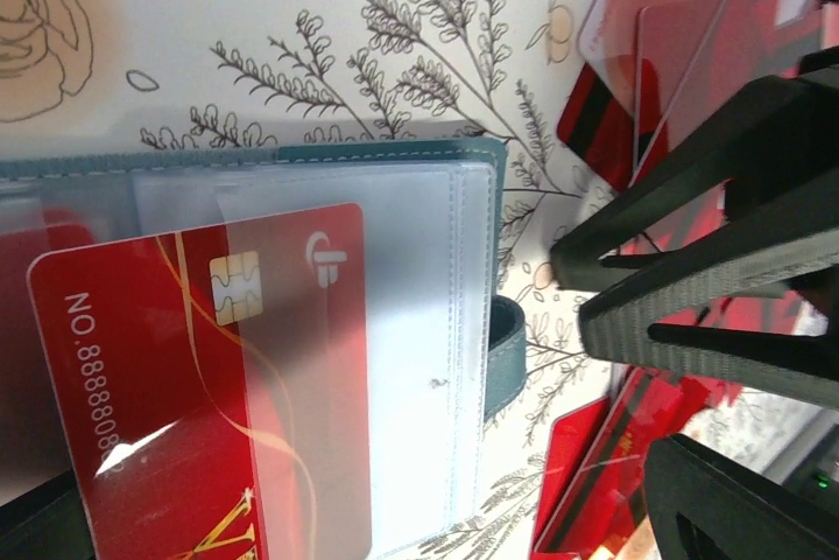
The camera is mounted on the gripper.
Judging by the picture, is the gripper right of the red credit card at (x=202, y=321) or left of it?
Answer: right
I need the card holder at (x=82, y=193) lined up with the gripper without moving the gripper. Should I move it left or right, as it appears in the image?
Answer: right
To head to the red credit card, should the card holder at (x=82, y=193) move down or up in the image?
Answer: down
